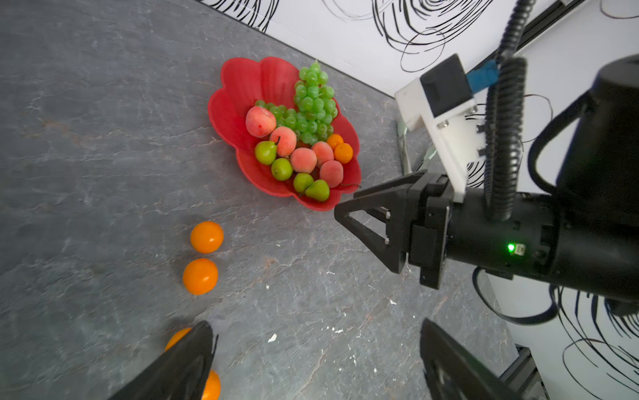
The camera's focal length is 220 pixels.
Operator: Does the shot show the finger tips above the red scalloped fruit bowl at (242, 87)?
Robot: No.
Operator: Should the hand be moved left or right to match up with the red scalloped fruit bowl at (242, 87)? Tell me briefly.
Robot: Left for the red scalloped fruit bowl at (242, 87).
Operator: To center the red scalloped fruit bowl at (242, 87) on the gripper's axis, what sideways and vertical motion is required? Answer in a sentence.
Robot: It's 112 mm to the left and 81 mm up in the gripper's frame.
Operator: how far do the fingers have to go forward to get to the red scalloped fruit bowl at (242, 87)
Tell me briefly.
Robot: About 310 mm along the axis.
